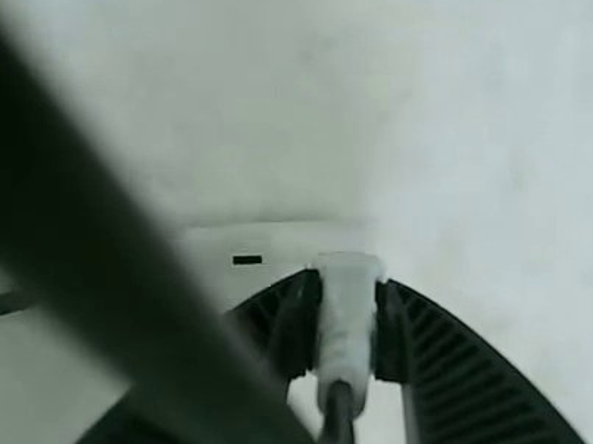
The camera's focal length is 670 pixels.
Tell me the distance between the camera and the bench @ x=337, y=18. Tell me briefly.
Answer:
Close to 18.2 centimetres.
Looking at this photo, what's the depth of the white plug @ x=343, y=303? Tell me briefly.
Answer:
Estimated at 12.1 centimetres.
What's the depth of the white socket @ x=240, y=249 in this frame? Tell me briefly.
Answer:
Estimated at 17.9 centimetres.
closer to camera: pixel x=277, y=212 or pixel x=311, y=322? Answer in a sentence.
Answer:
The nearer one is pixel x=311, y=322.
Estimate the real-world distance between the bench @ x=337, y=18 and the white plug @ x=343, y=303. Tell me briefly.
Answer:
9.4 centimetres or so.
